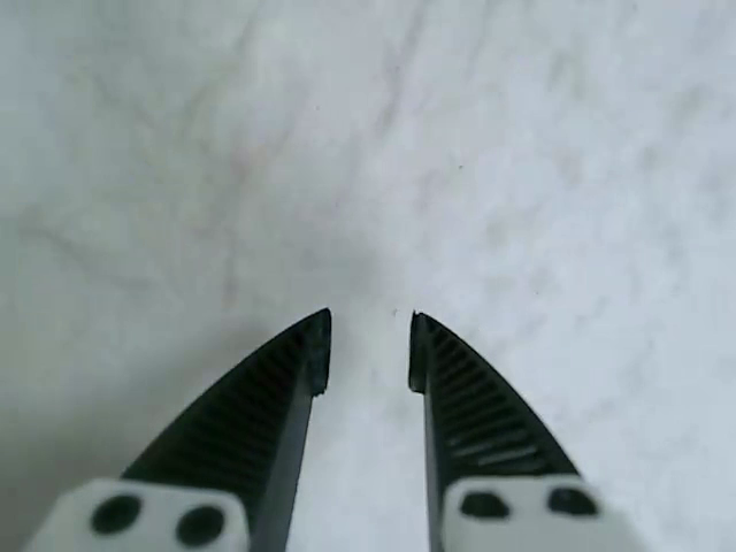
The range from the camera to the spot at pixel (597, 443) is 176 mm.
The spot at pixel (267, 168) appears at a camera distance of 164 mm.
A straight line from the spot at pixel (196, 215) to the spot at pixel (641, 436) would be 165 mm long.
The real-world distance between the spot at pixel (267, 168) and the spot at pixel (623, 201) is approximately 120 mm.
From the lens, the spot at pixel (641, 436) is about 179 mm away.
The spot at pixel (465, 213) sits 172 mm from the camera.
